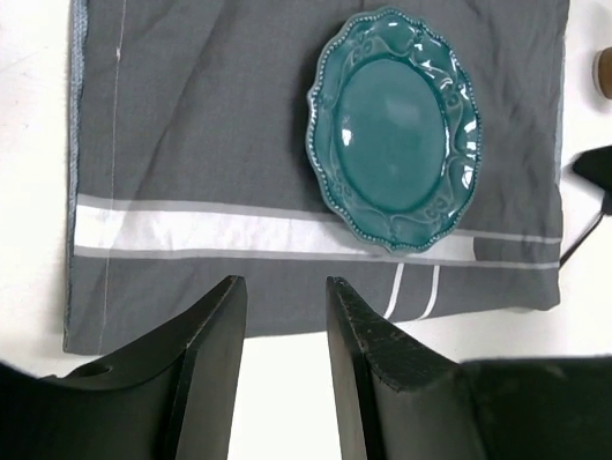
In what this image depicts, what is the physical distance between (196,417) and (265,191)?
0.833ft

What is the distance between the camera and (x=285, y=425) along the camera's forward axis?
0.353 m

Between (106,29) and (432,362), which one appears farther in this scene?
(106,29)

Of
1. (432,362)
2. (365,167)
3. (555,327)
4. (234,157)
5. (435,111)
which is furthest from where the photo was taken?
(555,327)

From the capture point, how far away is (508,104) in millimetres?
491

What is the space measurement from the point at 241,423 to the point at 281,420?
3.4 centimetres

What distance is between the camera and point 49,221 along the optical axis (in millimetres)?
261

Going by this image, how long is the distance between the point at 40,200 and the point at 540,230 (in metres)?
0.500

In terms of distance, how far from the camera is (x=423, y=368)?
2.91 inches

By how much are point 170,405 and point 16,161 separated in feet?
0.781

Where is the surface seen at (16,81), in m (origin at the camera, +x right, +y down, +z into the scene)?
(-0.162, -0.083, 0.250)

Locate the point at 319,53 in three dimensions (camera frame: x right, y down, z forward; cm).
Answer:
(1.0, -13.7, 35.2)

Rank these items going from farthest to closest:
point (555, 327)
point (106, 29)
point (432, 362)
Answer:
1. point (555, 327)
2. point (106, 29)
3. point (432, 362)

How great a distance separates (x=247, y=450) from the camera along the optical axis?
335 mm

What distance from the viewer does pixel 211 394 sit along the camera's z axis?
10.2 cm

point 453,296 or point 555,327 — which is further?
point 555,327

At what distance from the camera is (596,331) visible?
0.630 meters

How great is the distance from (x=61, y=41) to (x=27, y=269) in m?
0.135

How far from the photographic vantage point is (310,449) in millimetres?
366

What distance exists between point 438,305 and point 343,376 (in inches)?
13.34

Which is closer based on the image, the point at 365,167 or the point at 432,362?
the point at 432,362

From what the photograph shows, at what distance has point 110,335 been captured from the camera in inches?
10.52

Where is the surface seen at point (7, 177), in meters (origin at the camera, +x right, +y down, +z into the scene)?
(-0.167, -0.029, 0.249)
